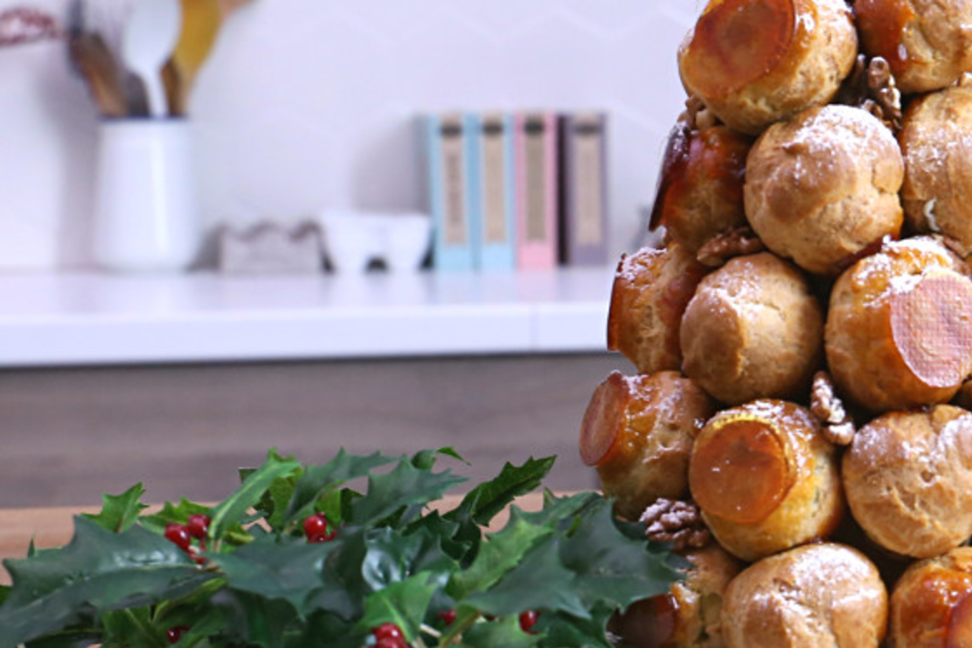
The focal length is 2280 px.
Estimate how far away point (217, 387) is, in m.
2.196
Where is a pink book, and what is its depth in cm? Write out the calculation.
Pixel: (537, 190)
Edges: (535, 269), (537, 112)
Size in pixels = sqrt((537 - 535)^2 + (269 - 112)^2) = 157 px
True size ≈ 18.1 cm
Distance = focal length * true size / size in pixels = 2280 * 18.1 / 157 = 262.9 cm
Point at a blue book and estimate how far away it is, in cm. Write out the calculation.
Pixel: (494, 192)
Edges: (492, 112), (495, 269)
Size in pixels = sqrt((495 - 492)^2 + (269 - 112)^2) = 157 px
True size ≈ 18.1 cm
Distance = focal length * true size / size in pixels = 2280 * 18.1 / 157 = 262.9 cm
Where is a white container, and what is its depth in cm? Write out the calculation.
Pixel: (144, 196)
Edges: (144, 119), (146, 271)
Size in pixels = sqrt((146 - 144)^2 + (271 - 119)^2) = 152 px
True size ≈ 17.3 cm
Distance = focal length * true size / size in pixels = 2280 * 17.3 / 152 = 259.5 cm
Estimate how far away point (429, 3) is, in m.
2.730
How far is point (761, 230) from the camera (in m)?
1.356
